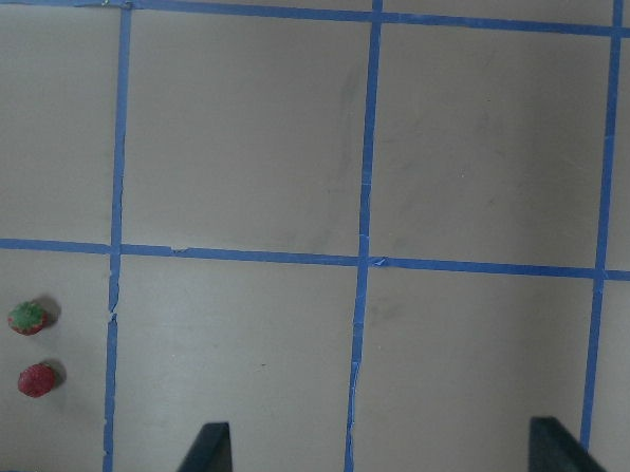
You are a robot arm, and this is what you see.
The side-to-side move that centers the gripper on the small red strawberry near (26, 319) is 12 in to the left.
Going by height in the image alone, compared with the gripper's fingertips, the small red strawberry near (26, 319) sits higher.
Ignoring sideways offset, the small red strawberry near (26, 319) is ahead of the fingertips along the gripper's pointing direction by 11 in.
